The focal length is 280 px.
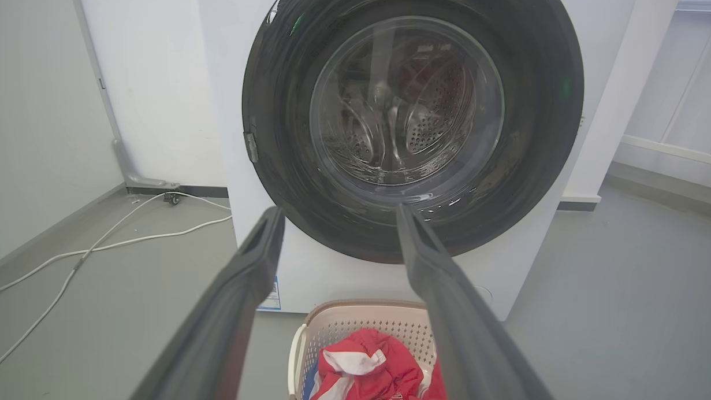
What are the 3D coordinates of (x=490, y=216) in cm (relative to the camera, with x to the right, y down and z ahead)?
(22.5, 2.8, 47.3)

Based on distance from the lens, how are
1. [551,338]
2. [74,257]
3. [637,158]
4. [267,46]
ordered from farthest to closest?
[637,158]
[74,257]
[551,338]
[267,46]

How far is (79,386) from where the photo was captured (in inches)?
20.53

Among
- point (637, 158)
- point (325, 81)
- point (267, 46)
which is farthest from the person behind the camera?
point (637, 158)

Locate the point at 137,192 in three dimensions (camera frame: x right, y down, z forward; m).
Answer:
(-0.922, -0.030, 1.166)

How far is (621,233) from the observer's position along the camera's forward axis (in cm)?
105.8

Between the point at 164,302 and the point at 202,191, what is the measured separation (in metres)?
0.579

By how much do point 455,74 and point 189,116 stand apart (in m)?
0.981

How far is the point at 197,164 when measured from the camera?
3.694 feet

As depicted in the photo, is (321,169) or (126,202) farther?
(126,202)

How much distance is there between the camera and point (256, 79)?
0.390m

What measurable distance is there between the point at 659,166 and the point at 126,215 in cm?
256.5

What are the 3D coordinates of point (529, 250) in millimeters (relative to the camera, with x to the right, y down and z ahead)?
(348, 101, 564)

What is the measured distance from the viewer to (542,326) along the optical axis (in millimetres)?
699

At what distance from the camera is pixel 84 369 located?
1.812 ft

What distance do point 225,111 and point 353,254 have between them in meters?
0.326

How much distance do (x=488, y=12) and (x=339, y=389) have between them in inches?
23.17

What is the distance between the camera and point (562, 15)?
330mm

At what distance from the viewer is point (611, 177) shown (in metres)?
1.441

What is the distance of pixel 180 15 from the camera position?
2.847 feet

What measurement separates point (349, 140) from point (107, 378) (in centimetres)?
67.3

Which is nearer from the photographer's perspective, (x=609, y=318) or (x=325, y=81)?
(x=325, y=81)

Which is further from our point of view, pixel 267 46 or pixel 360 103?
pixel 360 103
